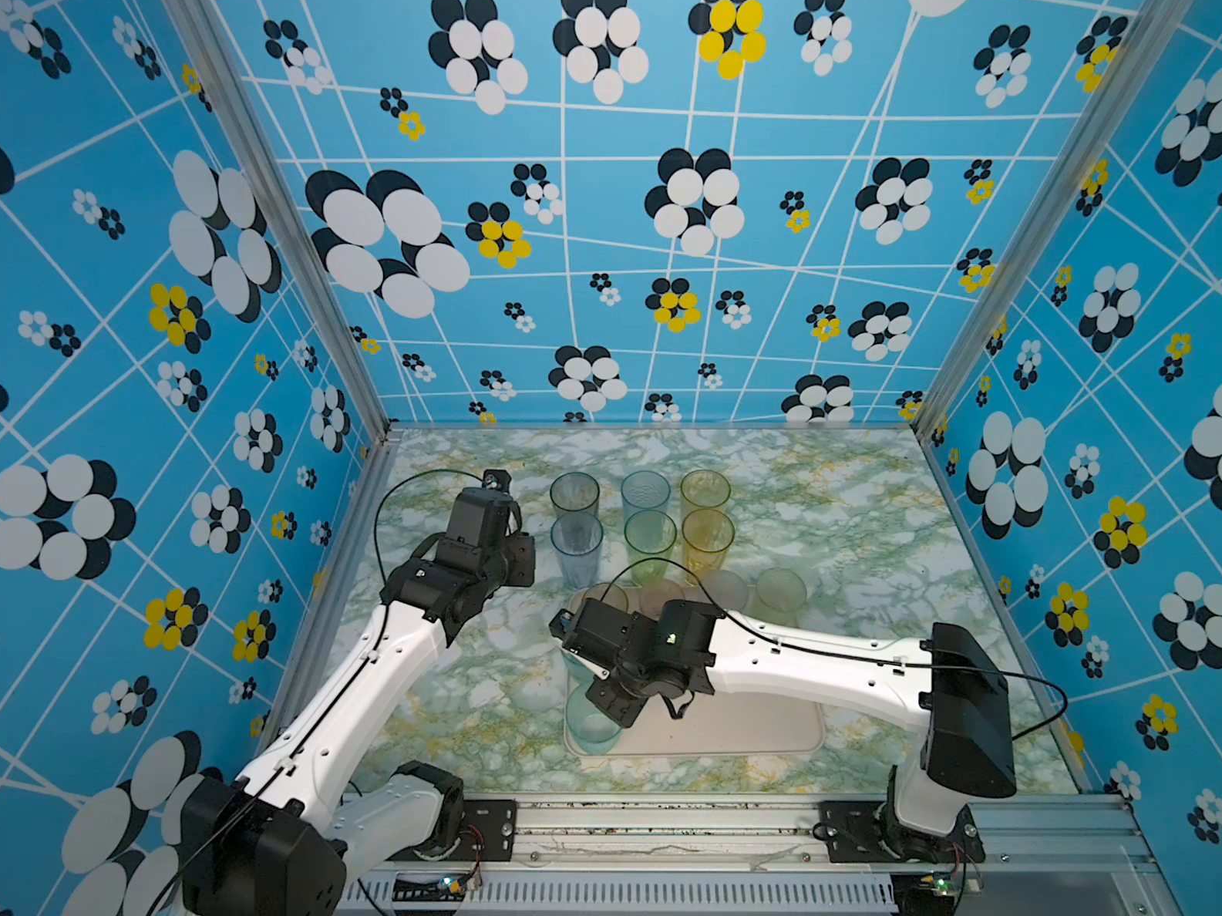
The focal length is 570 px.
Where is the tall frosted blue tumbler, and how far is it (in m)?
(640, 489), 1.002 m
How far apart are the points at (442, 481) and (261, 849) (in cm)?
80.6
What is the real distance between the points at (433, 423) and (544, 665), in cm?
63.8
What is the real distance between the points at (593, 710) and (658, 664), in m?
0.19
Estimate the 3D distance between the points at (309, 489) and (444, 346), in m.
0.36
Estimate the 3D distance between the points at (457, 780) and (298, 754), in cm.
30.5
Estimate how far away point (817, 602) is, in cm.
96.9
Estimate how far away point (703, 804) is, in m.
0.79
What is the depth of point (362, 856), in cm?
51.4
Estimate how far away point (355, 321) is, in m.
1.07
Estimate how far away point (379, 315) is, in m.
1.06
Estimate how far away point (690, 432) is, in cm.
123.3
